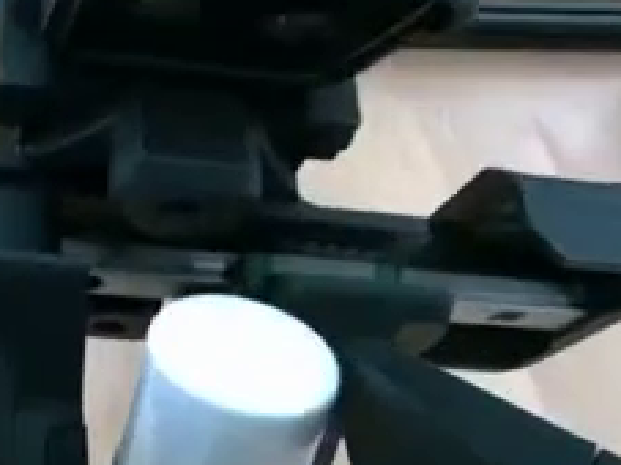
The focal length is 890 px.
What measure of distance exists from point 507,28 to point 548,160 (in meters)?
0.10

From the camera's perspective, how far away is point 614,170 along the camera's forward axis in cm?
47.9

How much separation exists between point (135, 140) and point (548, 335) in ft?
0.32

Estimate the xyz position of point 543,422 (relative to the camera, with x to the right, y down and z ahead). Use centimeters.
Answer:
(2.0, 1.7, 8.7)

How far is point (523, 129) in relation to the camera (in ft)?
1.60

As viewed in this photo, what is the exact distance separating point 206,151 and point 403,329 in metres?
0.04

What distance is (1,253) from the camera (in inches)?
4.70

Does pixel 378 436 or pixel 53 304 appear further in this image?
pixel 53 304

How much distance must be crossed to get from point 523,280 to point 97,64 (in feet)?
0.28

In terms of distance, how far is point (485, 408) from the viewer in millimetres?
90

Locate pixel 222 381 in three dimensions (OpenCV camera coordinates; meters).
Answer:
(-0.010, 0.016, 0.096)

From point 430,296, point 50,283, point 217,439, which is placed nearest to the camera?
point 217,439

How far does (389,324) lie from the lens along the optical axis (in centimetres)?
14.6

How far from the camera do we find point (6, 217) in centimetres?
12.7

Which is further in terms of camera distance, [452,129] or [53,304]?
[452,129]

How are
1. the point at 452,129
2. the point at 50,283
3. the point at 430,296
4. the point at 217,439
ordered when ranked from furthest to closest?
1. the point at 452,129
2. the point at 430,296
3. the point at 50,283
4. the point at 217,439

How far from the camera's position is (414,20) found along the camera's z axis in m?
0.11

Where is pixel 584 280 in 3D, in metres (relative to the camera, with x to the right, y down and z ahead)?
(0.046, 0.008, 0.170)

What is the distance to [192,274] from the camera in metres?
0.15

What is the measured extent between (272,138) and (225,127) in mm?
13

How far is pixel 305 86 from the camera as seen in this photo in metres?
0.13

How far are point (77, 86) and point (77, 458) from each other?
55 mm
